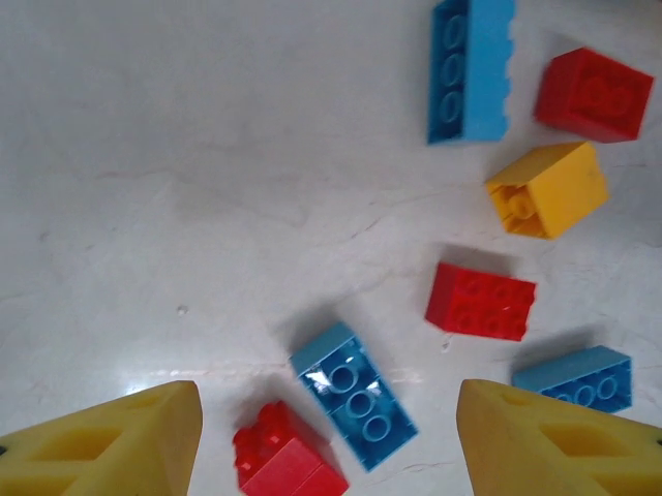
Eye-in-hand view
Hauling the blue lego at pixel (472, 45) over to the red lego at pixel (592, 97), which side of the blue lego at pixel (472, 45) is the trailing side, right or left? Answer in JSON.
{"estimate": "left"}

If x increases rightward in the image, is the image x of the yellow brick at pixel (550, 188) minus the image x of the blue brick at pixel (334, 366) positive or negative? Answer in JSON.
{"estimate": "positive"}

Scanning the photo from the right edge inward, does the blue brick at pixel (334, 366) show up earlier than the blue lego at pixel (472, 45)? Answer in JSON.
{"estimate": "no"}

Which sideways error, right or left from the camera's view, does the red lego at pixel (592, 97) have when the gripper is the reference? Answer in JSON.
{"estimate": "right"}

